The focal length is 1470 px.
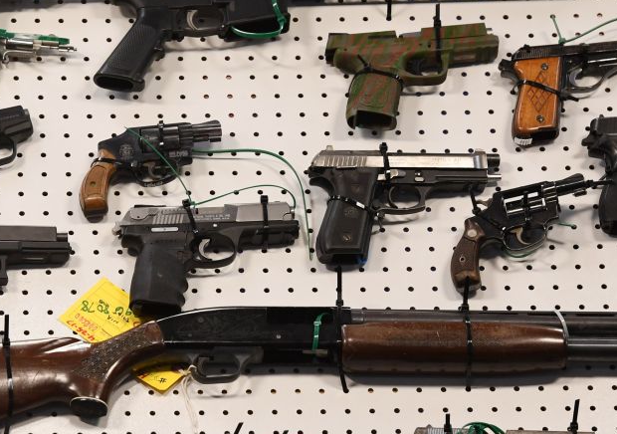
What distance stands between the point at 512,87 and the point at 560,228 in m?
0.58

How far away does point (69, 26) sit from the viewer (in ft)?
18.0

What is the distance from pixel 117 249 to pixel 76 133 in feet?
1.59

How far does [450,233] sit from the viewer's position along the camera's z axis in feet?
16.8

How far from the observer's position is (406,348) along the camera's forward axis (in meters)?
4.77

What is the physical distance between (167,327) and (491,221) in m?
1.16

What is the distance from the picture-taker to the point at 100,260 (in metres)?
5.07

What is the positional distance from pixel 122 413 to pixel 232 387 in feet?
1.22

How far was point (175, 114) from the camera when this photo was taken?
17.5ft

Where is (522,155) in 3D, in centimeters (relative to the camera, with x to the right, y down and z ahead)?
(76, -22, 525)

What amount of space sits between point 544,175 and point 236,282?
116cm

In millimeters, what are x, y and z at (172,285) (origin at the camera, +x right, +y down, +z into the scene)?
(-453, 227, 4895)

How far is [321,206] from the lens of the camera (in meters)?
5.17

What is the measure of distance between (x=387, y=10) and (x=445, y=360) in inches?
57.8

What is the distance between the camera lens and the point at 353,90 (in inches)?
208

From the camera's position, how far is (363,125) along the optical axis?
209 inches

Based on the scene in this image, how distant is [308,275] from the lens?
5053 millimetres

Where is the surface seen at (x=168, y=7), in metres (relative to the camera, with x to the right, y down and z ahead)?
(-0.51, -0.77, 5.40)
